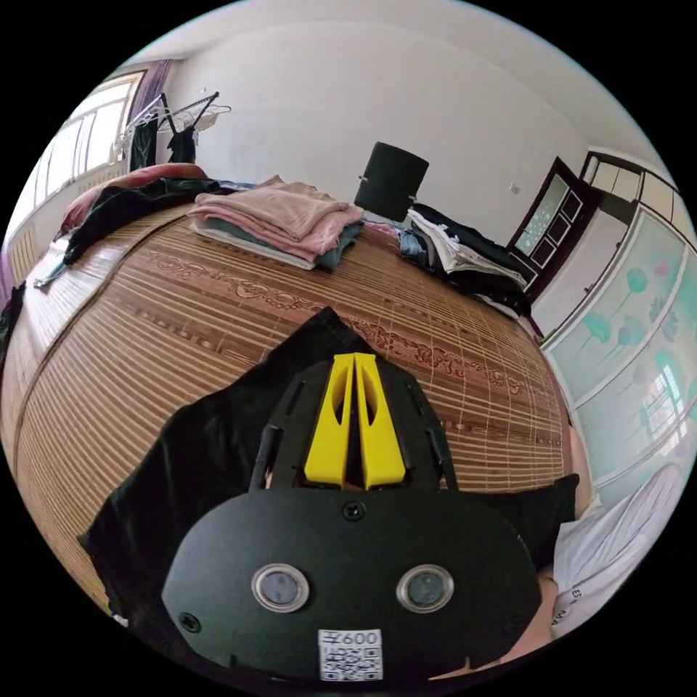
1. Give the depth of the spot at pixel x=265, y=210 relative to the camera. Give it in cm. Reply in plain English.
The camera sees the spot at pixel x=265, y=210 at a depth of 41.5 centimetres.
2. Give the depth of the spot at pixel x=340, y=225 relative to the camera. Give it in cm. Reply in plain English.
The camera sees the spot at pixel x=340, y=225 at a depth of 50.9 centimetres.
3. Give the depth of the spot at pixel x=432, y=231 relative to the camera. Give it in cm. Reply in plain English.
The camera sees the spot at pixel x=432, y=231 at a depth of 70.0 centimetres.
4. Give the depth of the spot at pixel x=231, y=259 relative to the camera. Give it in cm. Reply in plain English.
The camera sees the spot at pixel x=231, y=259 at a depth of 42.5 centimetres.
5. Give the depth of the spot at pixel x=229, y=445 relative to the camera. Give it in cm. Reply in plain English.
The camera sees the spot at pixel x=229, y=445 at a depth of 24.3 centimetres.
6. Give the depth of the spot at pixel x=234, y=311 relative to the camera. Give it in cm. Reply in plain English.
The camera sees the spot at pixel x=234, y=311 at a depth of 35.8 centimetres.
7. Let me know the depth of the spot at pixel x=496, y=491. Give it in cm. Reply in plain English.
The estimated depth of the spot at pixel x=496, y=491 from the camera is 32.3 centimetres.
